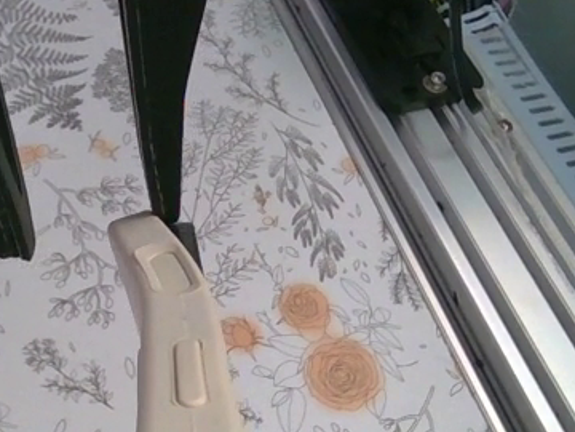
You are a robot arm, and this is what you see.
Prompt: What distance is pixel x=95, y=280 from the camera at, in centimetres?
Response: 35.9 centimetres

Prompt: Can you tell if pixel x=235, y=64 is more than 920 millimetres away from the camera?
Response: Nope

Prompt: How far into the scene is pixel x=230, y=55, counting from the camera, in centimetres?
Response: 47.2 centimetres

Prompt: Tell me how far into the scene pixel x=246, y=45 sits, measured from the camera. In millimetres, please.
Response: 480 millimetres

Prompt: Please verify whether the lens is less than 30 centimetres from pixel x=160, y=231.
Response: Yep

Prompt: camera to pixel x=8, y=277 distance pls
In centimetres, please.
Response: 35.0 centimetres

